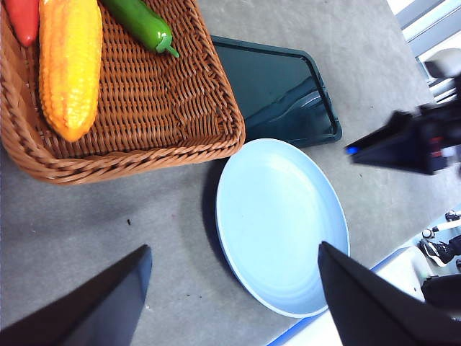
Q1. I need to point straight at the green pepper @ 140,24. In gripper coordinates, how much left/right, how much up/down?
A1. 9.3 cm left, 9.4 cm up

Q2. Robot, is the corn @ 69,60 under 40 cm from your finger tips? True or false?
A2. true

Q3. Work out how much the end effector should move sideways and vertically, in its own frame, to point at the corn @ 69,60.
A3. 12.3 cm left, 6.4 cm up

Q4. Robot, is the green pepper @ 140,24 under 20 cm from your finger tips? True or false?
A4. false

